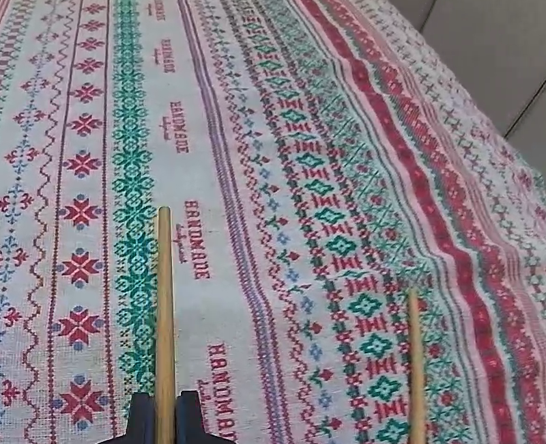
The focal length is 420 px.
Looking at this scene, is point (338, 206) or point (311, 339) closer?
point (311, 339)

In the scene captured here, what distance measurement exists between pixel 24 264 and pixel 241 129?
0.434ft

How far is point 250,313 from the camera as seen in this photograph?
15.9 centimetres

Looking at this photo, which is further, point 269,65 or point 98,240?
point 269,65

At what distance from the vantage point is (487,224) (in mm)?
247

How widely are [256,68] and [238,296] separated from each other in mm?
168

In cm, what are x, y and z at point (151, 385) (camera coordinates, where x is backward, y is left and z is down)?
(-13.3, 4.1, 5.6)

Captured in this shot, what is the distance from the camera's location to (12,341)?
12.5cm

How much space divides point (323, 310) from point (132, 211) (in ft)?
0.303

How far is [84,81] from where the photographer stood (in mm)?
222

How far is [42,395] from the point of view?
0.118 meters

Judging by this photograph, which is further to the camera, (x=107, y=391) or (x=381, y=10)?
(x=381, y=10)

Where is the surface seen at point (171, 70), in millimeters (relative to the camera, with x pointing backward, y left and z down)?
(-245, 57, -96)

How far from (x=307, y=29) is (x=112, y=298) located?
0.272 m

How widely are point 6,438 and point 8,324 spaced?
4.3 centimetres

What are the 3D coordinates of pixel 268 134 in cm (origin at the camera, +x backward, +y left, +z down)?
(-22.8, 0.1, -4.8)

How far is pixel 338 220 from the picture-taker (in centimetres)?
20.8

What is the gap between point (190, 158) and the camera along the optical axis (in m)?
0.204

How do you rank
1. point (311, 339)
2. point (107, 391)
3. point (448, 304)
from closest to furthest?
point (107, 391), point (311, 339), point (448, 304)

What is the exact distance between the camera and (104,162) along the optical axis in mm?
190

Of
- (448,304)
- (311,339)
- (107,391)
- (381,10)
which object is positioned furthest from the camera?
(381,10)

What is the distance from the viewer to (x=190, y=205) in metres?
0.188

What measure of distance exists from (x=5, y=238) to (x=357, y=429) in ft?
0.544
